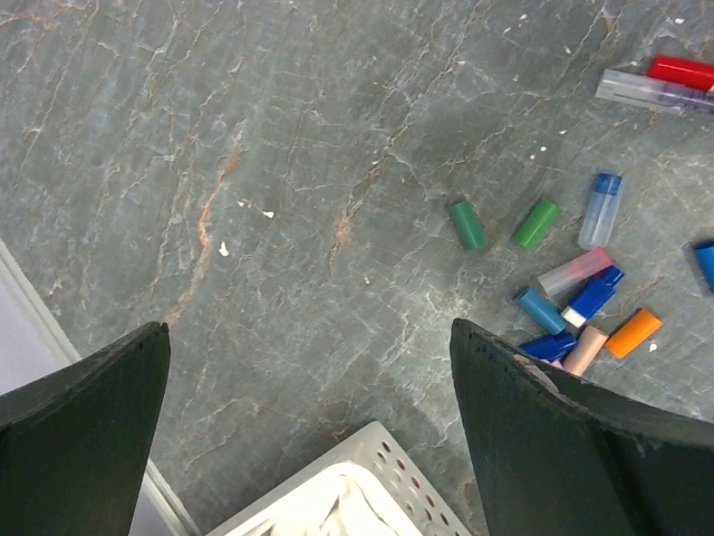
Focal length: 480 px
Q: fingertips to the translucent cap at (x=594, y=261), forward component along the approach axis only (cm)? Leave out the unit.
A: 9.7
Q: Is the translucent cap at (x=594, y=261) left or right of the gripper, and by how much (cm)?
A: 16.4 right
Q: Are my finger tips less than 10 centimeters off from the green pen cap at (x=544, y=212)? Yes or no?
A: no
